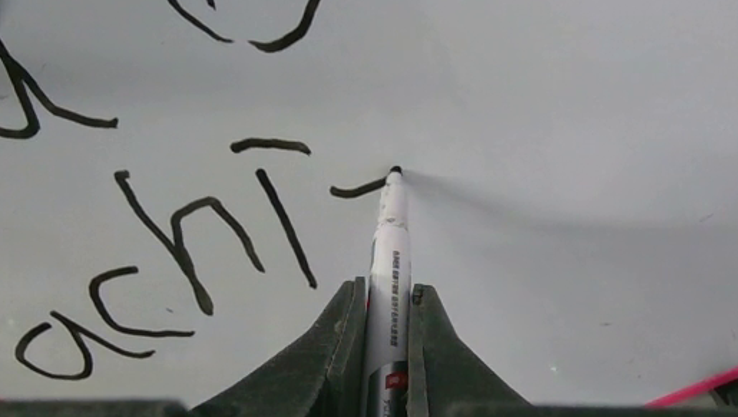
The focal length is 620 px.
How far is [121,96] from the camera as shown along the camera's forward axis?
0.18 meters

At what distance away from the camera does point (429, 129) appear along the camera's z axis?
0.18 metres

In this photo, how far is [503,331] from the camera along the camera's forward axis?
0.713ft

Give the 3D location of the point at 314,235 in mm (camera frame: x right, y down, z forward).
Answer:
(-17, 9, 203)

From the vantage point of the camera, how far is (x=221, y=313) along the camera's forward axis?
0.22 meters

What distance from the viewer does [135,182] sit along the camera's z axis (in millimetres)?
196

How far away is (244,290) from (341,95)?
0.252 feet

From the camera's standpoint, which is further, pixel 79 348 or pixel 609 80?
pixel 79 348

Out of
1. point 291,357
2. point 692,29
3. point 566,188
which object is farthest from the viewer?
point 566,188

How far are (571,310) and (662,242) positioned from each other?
38 mm

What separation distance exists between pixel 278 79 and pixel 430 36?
0.147ft

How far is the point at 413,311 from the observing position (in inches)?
4.76

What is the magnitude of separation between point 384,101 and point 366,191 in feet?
0.10

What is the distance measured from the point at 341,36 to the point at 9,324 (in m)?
0.15

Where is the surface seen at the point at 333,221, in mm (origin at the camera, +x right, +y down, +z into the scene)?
(-11, 4, 200)

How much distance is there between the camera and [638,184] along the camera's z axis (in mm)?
188

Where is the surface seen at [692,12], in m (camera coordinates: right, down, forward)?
(0.088, -0.053, 0.162)

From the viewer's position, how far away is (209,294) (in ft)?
0.71

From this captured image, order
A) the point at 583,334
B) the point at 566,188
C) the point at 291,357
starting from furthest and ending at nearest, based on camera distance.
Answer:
the point at 583,334, the point at 566,188, the point at 291,357

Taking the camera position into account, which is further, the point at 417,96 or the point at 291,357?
the point at 417,96

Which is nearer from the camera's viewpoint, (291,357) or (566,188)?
(291,357)

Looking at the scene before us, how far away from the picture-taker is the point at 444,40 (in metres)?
0.17

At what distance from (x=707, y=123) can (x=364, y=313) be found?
12.4 centimetres
